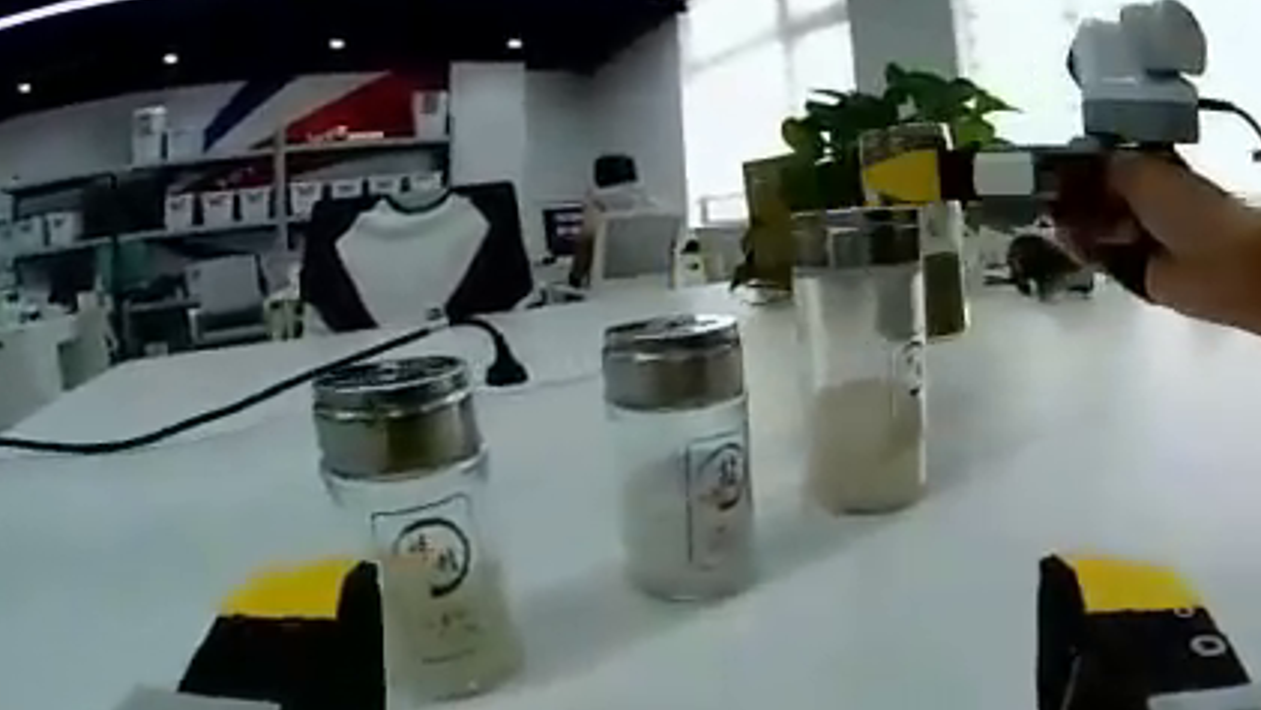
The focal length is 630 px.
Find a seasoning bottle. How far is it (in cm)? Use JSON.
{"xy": [672, 369], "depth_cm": 18.3}
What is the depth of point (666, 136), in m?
4.677
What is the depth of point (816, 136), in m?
0.997
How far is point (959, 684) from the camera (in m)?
0.132
